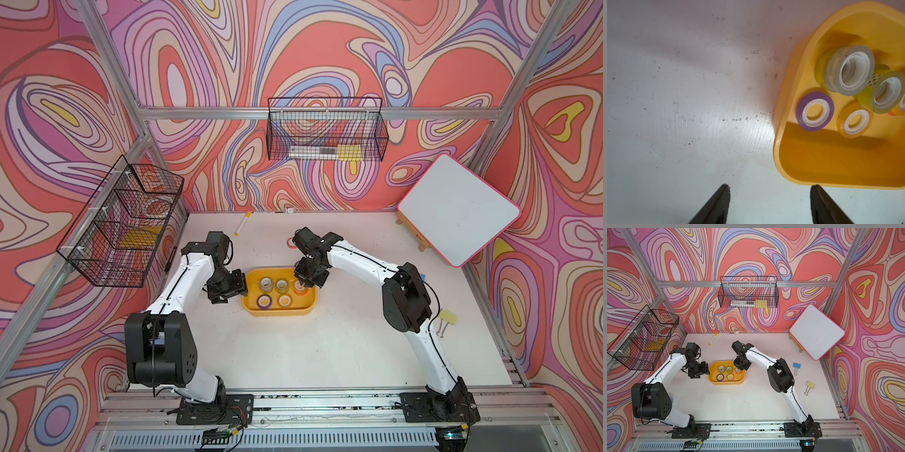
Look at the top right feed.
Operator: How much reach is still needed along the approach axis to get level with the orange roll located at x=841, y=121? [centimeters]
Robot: 11.1 centimeters
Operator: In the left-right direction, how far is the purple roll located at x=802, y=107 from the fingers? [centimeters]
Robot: 4.5 centimeters to the right
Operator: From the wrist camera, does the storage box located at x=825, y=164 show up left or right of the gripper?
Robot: Right
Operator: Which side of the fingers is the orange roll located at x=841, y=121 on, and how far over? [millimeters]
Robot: 108 millimeters to the right
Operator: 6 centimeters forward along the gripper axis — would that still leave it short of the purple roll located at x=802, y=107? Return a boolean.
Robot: True
